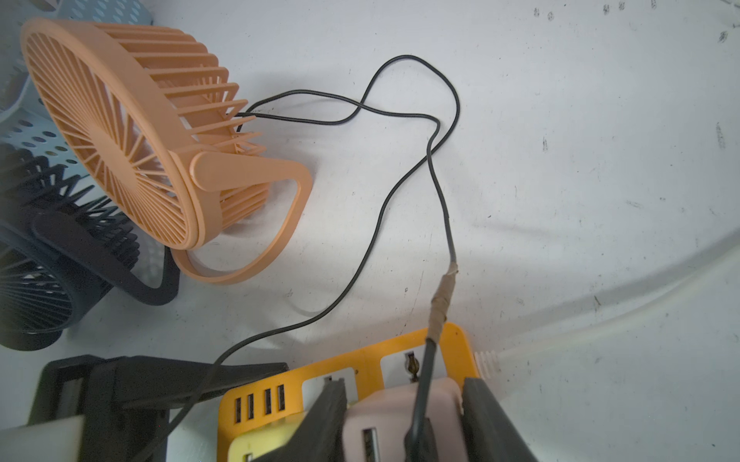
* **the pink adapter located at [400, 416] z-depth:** 7.7 cm
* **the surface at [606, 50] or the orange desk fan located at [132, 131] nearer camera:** The orange desk fan located at [132, 131]
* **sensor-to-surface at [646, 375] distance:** 13.5 cm
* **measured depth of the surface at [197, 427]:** 19.0 cm
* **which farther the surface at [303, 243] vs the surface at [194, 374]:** The surface at [303, 243]
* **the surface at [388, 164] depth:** 21.3 cm
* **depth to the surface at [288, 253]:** 21.3 cm
